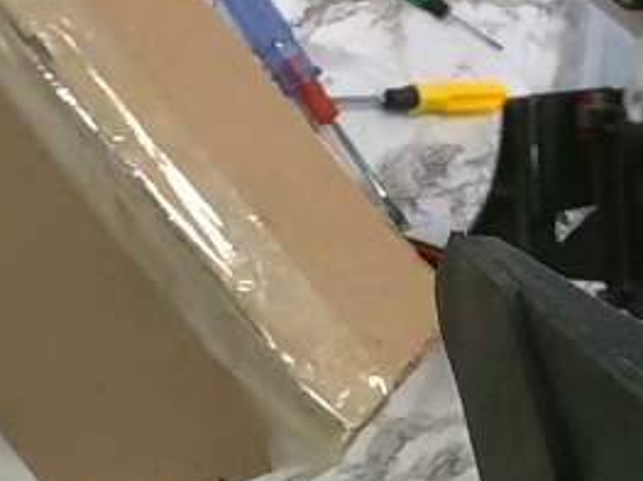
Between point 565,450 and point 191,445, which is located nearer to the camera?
point 565,450

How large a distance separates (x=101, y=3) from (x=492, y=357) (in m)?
0.164

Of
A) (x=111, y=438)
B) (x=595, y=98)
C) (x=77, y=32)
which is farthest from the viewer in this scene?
(x=595, y=98)

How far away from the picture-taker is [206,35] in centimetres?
26.8

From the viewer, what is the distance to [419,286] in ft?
0.902

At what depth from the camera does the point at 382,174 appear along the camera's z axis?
554 mm

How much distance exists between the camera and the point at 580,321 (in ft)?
0.359

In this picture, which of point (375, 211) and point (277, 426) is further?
point (375, 211)

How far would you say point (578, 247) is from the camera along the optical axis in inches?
16.45

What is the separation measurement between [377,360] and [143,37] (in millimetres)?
106

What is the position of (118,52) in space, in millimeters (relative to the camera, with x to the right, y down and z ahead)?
(-54, -50, 247)

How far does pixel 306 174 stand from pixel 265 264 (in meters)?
0.034

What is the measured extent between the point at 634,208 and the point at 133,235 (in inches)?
9.18

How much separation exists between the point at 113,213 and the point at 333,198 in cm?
6.2

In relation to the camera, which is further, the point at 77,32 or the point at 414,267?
the point at 414,267

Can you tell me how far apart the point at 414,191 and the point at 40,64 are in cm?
35.2

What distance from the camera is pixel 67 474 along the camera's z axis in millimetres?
357

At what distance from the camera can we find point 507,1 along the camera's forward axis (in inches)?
27.56

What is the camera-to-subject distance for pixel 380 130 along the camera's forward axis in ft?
1.866

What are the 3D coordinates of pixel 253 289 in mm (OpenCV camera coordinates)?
(-18, 12, 242)

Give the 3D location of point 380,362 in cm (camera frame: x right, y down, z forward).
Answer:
(1.4, 3.1, 25.5)

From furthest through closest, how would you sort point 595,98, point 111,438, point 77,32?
point 595,98, point 111,438, point 77,32

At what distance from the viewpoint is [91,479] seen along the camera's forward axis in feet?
1.134
